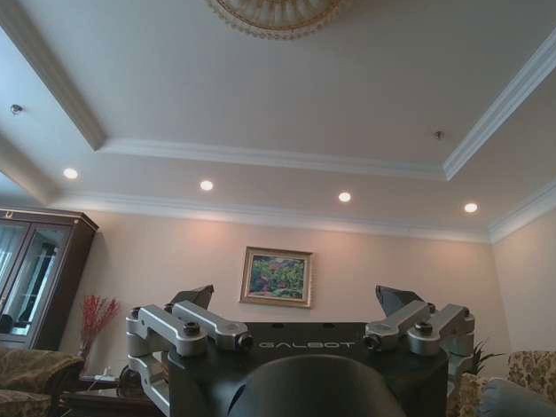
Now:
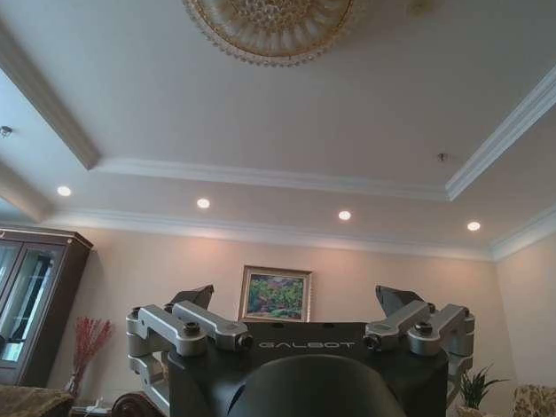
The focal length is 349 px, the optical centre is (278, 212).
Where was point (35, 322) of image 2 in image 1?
[43, 300]
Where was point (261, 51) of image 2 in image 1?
[264, 23]
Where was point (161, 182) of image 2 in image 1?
[166, 162]
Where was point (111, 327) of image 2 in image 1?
[116, 306]
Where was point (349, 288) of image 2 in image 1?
[349, 269]
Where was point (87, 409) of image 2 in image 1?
[95, 377]
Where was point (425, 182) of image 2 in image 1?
[423, 162]
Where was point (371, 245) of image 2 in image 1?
[371, 227]
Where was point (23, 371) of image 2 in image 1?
[32, 346]
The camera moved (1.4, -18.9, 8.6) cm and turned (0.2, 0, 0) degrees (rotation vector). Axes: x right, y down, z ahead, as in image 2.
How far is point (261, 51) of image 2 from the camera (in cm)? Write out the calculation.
In image 1: (264, 23)
Lens distortion: small
Corrected for the turn = (264, 23) rotated by (-0.2, 0, 0) degrees = (264, 25)
Parallax in y = 25 - 51 = -26 px
Pixels from centre = 25 - 212 = -187 px
Depth = (focal length * move down - pixels from centre * move ahead) / parallax = (349 * (-18.9) - (-187) * 8.6) / (-26) = (-6596.1 - (-1608.2)) / (-26) = -4987.9 / (-26) = 191.8 cm
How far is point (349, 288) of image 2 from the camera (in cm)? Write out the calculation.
In image 1: (349, 269)
Lens distortion: small
Corrected for the turn = (349, 269) rotated by (-0.2, 0, 0) degrees = (349, 270)
Parallax in y = 270 - 288 = -18 px
Pixels from centre = 270 - 212 = 58 px
Depth = (focal length * move down - pixels from centre * move ahead) / parallax = (349 * (-18.9) - 58 * 8.6) / (-18) = (-6596.1 - 498.8) / (-18) = -7094.9 / (-18) = 394.2 cm
